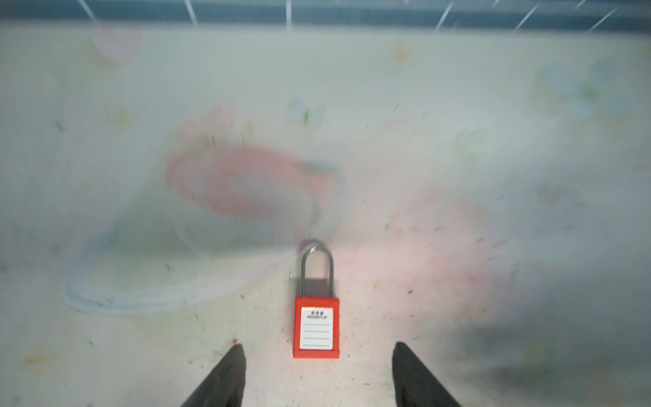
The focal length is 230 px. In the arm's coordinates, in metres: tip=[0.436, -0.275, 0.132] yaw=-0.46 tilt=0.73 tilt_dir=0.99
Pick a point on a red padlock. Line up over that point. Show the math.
Red padlock: pixel (317, 310)
Going straight down, the gripper lands at: (301, 320)
Offset right in the picture: about 0.013 m
Offset up in the picture: about 0.008 m
Picture right, in the arm's axes = (cos(yaw), sin(yaw)) = (cos(-0.46), sin(-0.46)) = (0.896, -0.444)
Picture up, in the arm's axes = (-sin(yaw), cos(yaw)) = (0.444, 0.896)
Move = offset right * picture right + offset up * picture up = 0.013 * (0.896, -0.444) + 0.008 * (0.444, 0.896) = (0.015, 0.001) m
Goal = tip + move = (0.436, -0.275) + (0.015, 0.001) = (0.451, -0.274) m
Length of the move = sqrt(0.015^2 + 0.001^2) = 0.015 m
Already lined up (within 0.02 m)? 0.015 < 0.02, so yes
